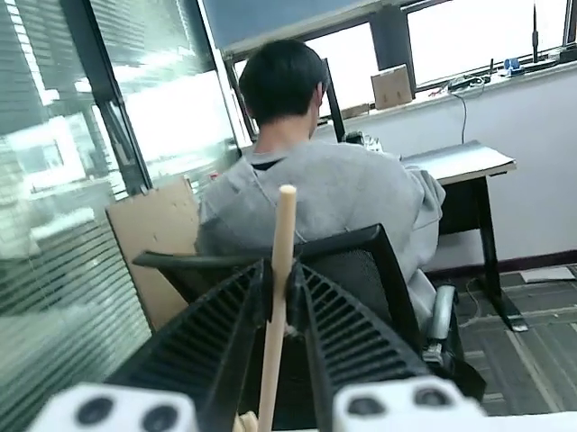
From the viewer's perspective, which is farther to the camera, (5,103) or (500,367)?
(500,367)

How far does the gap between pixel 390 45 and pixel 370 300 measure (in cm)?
187.8

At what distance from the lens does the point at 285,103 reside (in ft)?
2.67

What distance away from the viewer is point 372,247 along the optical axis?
61.2 centimetres

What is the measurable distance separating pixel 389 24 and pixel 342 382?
238.6cm

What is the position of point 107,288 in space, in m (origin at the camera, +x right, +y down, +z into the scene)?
(-0.491, 0.187, 1.058)

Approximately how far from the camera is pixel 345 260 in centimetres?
63.4

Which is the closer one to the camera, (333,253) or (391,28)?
(333,253)

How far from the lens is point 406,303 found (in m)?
0.69

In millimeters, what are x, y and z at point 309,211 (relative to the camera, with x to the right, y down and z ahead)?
(22, -8, 743)

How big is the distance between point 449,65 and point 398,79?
340mm

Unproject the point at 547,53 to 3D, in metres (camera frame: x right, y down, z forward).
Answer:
(1.305, -0.851, 2.121)

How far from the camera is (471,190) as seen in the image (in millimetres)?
1761

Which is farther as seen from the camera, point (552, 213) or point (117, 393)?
point (552, 213)

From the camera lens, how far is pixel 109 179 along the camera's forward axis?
47.34 inches

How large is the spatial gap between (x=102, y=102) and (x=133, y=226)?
0.44m

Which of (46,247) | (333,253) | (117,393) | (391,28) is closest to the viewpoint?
(117,393)

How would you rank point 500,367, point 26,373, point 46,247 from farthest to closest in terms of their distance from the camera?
1. point 500,367
2. point 46,247
3. point 26,373

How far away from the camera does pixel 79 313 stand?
965mm

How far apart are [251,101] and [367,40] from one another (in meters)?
1.62

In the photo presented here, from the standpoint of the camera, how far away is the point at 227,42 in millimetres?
2289

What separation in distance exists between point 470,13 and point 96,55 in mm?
1833

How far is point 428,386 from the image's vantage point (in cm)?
8.0
